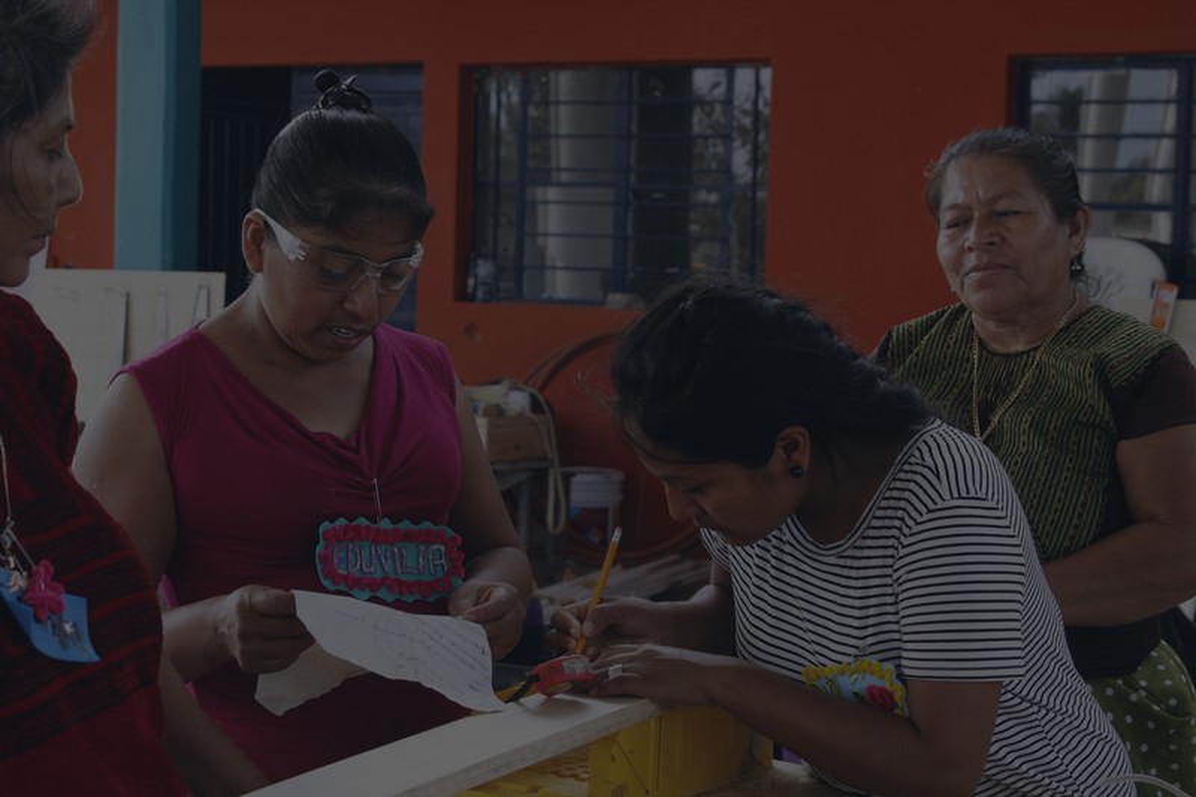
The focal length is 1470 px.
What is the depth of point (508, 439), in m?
7.500
